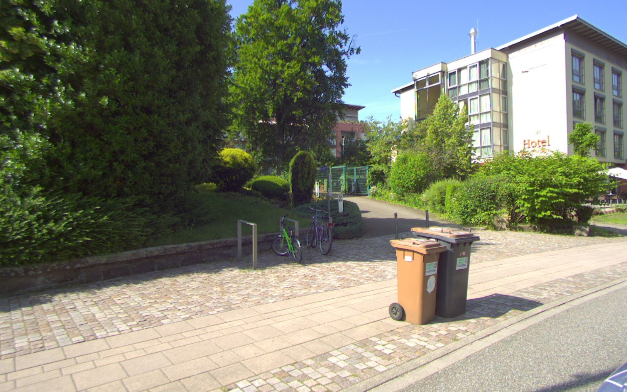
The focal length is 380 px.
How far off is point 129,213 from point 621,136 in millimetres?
45021

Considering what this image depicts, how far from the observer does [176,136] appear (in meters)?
8.47

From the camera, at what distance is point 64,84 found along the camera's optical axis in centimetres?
670

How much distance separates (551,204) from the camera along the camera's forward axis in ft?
47.9

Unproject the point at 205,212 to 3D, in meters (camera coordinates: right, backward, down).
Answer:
(-2.81, -9.91, 0.42)

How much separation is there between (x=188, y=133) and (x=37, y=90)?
2.85 m

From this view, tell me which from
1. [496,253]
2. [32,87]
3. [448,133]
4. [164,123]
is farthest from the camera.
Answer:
[448,133]

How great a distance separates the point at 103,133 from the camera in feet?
22.6

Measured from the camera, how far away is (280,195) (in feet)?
62.0

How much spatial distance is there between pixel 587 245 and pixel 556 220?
16.4ft

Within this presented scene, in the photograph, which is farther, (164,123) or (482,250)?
(482,250)

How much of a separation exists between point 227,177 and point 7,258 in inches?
467

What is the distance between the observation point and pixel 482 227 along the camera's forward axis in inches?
588

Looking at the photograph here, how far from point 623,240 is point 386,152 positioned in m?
14.4

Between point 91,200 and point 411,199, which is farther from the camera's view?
point 411,199

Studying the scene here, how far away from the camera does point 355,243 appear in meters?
11.1

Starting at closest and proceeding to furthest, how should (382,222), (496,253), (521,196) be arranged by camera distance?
(496,253)
(521,196)
(382,222)

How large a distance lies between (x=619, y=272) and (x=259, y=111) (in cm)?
2832

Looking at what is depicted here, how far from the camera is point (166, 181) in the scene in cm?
867

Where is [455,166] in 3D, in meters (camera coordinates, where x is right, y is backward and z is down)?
(9.38, -25.32, -1.86)

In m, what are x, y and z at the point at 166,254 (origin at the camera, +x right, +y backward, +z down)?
(-2.83, -7.37, 1.08)

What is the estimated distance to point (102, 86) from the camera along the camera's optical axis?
664cm

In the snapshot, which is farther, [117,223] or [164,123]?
[164,123]
